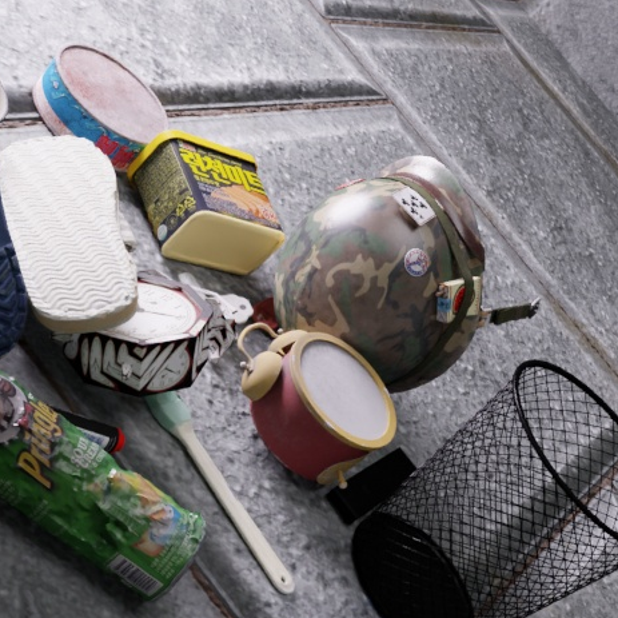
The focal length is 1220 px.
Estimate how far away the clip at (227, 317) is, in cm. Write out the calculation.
Edge pixels: (183, 272), (218, 358)
Actual span parallel to the image plane ≈ 8.6 cm
Span in the image = √((218 - 183)² + (358 - 272)²) = 93 px
Distance = focal length · actual span / span in the image = 1220 · 8.6 / 93 = 112.8 cm
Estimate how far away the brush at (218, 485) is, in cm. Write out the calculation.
Edge pixels: (158, 394), (295, 589)
Actual span parallel to the image plane ≈ 19.2 cm
Span in the image = √((295 - 158)² + (589 - 394)²) = 238 px
Distance = focal length · actual span / span in the image = 1220 · 19.2 / 238 = 98.4 cm
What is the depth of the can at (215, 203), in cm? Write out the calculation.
Edge pixels: (174, 130), (239, 275)
Actual span parallel to the image plane ≈ 15.3 cm
Span in the image = √((239 - 174)² + (275 - 130)²) = 159 px
Distance = focal length · actual span / span in the image = 1220 · 15.3 / 159 = 117.4 cm
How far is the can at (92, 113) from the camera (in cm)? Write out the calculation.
Edge pixels: (52, 58), (167, 129)
Actual span parallel to the image plane ≈ 13.0 cm
Span in the image = √((167 - 52)² + (129 - 58)²) = 135 px
Distance = focal length · actual span / span in the image = 1220 · 13.0 / 135 = 117.5 cm
